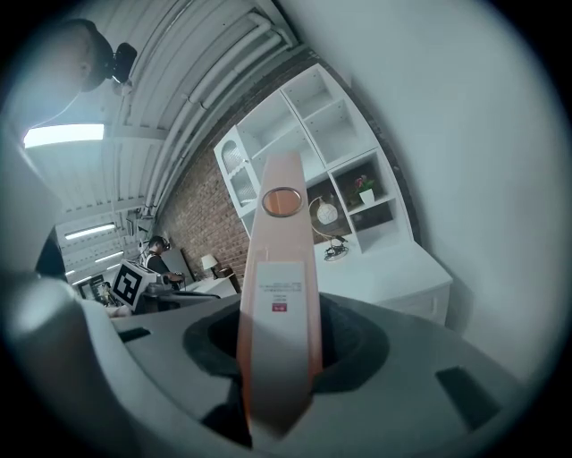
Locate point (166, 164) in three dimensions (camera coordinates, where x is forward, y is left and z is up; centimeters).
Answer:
(144.6, 169.3, 90.6)

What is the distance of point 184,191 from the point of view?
5.969 feet

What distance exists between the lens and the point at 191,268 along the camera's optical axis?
226.5 centimetres

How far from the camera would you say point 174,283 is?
1.362 meters

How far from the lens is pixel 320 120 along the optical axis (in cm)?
66.7

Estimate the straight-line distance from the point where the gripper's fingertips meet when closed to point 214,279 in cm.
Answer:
199.3

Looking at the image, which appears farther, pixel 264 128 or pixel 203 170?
pixel 203 170

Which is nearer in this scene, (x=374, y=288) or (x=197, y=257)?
(x=374, y=288)

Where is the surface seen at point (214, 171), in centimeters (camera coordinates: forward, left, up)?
(143.6, 85.5, 67.5)

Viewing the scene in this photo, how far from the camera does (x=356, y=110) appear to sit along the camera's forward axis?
51.0cm

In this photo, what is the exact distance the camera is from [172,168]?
153.8 cm

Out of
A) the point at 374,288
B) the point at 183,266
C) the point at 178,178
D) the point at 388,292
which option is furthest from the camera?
the point at 183,266

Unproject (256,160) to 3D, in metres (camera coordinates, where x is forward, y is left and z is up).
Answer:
(0.876, 0.200, 0.470)

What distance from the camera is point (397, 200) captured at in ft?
1.809

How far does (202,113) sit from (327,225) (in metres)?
1.677

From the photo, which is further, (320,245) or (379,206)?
(320,245)

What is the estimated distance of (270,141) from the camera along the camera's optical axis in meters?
0.998

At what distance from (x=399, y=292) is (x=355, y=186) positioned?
73.2 centimetres

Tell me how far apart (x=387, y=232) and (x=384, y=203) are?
0.188m

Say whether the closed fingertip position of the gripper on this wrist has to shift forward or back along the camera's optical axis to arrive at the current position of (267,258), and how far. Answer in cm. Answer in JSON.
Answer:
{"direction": "back", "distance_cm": 2.2}

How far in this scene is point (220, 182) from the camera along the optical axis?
142.8 cm

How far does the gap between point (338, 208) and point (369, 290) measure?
0.669 m

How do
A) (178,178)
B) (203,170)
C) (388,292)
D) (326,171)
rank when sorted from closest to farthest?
(388,292) < (326,171) < (203,170) < (178,178)

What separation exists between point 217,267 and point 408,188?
2251 mm

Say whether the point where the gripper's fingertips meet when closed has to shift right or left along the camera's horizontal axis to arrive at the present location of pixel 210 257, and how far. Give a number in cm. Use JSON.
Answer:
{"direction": "left", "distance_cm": 104.5}

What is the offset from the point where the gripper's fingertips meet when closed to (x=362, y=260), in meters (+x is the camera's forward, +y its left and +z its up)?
(0.520, -0.400, -0.116)

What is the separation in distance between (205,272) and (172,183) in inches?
64.90
